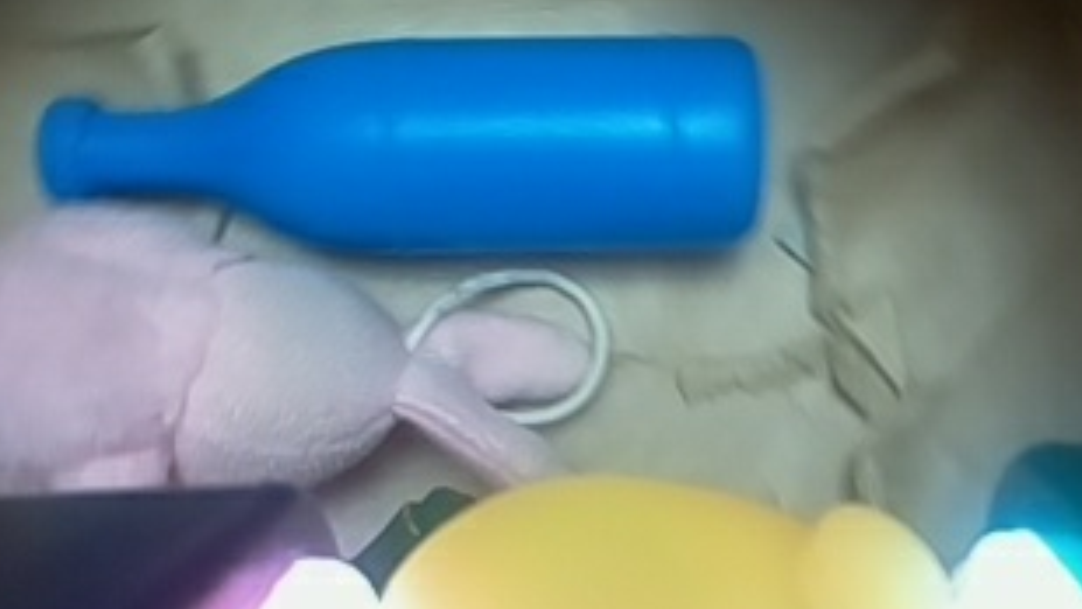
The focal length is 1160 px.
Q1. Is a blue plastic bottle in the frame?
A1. Yes.

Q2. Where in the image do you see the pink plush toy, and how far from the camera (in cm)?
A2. 166,365, 15 cm

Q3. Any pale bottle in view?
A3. No.

